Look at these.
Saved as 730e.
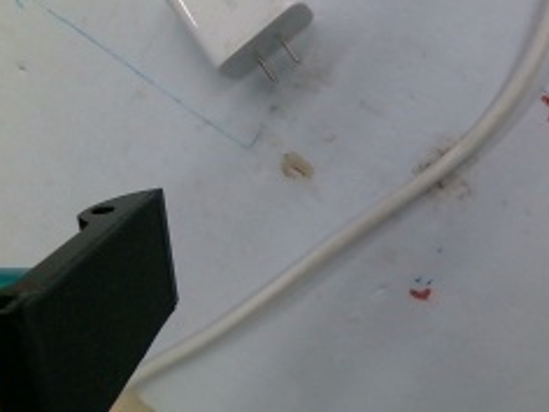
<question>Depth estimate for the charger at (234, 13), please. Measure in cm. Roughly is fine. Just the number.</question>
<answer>21</answer>
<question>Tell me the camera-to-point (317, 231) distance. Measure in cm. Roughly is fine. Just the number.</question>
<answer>23</answer>
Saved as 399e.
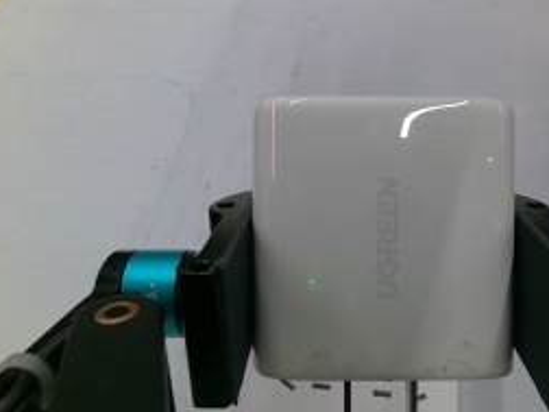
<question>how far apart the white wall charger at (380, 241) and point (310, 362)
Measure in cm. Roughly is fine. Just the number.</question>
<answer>3</answer>
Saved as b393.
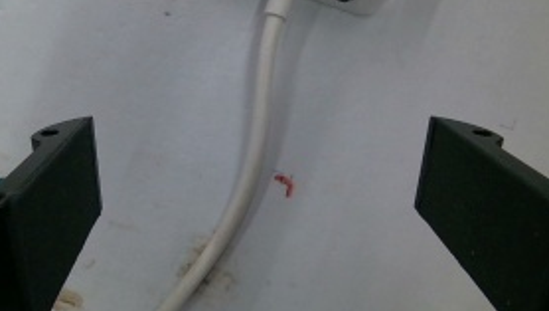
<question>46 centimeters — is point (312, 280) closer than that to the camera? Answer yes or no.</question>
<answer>yes</answer>
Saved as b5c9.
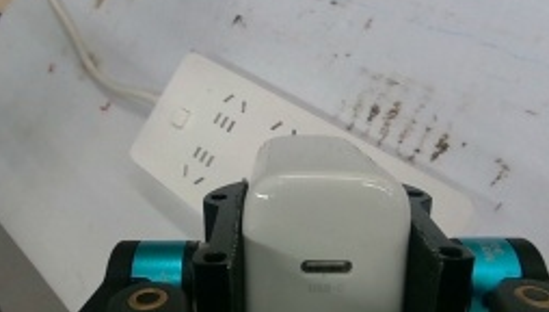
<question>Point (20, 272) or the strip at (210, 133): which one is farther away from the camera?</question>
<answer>point (20, 272)</answer>
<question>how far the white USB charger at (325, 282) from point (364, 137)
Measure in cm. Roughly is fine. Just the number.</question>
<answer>21</answer>
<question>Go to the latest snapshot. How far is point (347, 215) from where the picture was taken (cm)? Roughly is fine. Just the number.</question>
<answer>8</answer>
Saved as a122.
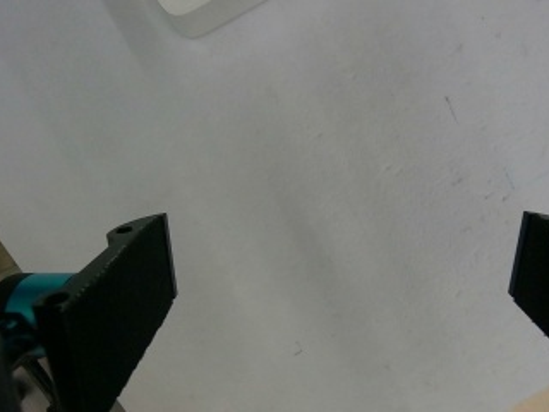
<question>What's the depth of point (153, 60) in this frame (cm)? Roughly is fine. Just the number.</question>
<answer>19</answer>
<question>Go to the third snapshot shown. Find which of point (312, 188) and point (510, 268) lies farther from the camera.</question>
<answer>point (312, 188)</answer>
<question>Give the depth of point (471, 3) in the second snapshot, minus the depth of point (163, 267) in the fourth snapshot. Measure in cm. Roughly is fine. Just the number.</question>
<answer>25</answer>
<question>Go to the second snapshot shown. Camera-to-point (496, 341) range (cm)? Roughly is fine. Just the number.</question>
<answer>8</answer>
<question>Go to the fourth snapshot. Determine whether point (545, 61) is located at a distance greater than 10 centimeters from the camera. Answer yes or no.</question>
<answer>yes</answer>
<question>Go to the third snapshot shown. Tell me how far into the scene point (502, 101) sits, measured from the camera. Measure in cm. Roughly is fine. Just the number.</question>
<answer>20</answer>
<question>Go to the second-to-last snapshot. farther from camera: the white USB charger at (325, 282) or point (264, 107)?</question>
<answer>point (264, 107)</answer>
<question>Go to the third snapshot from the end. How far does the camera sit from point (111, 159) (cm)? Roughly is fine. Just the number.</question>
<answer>19</answer>
